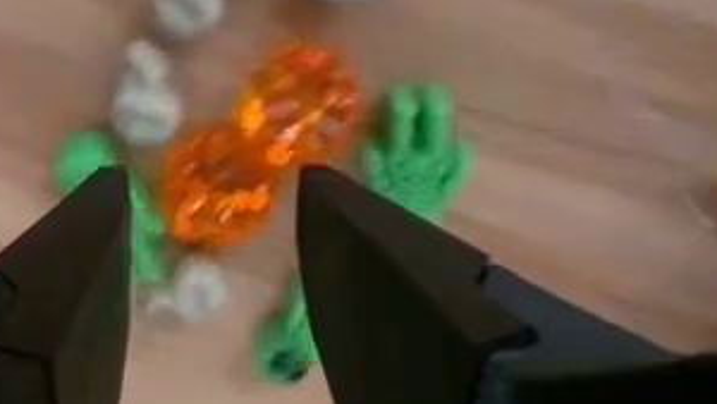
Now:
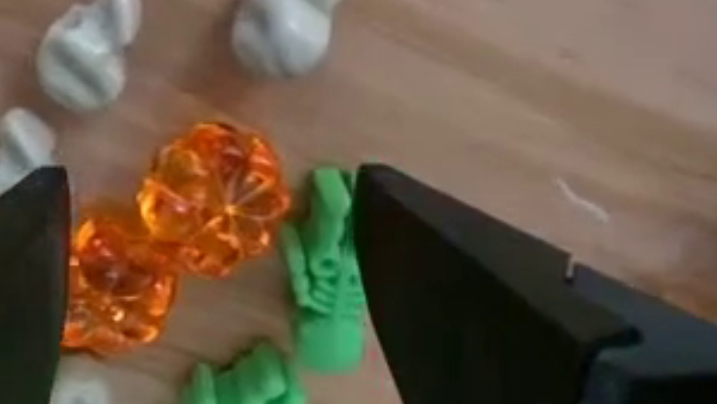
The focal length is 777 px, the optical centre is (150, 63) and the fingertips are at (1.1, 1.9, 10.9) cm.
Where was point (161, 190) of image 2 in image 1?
[257, 102]
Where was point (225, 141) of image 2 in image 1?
[306, 63]
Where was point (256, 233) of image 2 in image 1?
[340, 142]
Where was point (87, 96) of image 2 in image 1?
[192, 27]
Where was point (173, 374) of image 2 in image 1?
[274, 274]
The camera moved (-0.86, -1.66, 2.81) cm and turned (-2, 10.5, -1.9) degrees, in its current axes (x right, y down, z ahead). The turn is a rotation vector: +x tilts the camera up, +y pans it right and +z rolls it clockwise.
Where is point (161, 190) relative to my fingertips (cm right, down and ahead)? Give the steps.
Same point in image 1: (257, 102)
Lens distortion: small
Without the rotation = (257, 102) rotated by (2, -10.5, 1.9) degrees = (113, 76)
Parallax in y = 76 - 190 = -114 px
Pixels from centre = 76 - 63 = 13 px
Depth = (focal length * move down - pixels from centre * move ahead) / parallax = (777 * (-1.66) - 13 * 2.81) / (-114) = (-1289.82 - 36.53) / (-114) = -1326.35 / (-114) = 11.6 cm
Right of the camera = (x - centre x) * depth / focal length = (161 - 150) * 11.6 / 777 = 0.2 cm
Down from the camera = (y - centre y) * depth / focal length = (190 - 63) * 11.6 / 777 = 1.9 cm
Offset = (right, down, depth) - fingertips = (0.2, 1.9, 11.6) - (1.1, 1.9, 10.9) = (-0.9, 0.0, 0.7) cm
If I closed now, would that point be between the fingertips? maybe
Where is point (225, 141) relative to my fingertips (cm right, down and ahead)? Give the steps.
Same point in image 1: (306, 63)
Lens distortion: small
Without the rotation = (306, 63) rotated by (2, -10.5, 1.9) degrees = (162, 39)
Parallax in y = 39 - 141 = -102 px
Pixels from centre = 39 - 63 = -24 px
Depth = (focal length * move down - pixels from centre * move ahead) / parallax = (777 * (-1.66) - (-24) * 2.81) / (-102) = (-1289.82 - (-67.44)) / (-102) = -1222.38 / (-102) = 12.0 cm
Right of the camera = (x - centre x) * depth / focal length = (225 - 150) * 12.0 / 777 = 1.2 cm
Down from the camera = (y - centre y) * depth / focal length = (141 - 63) * 12.0 / 777 = 1.2 cm
Offset = (right, down, depth) - fingertips = (1.2, 1.2, 12.0) - (1.1, 1.9, 10.9) = (0.1, -0.7, 1.1) cm
If I closed now, would that point be between the fingertips? maybe
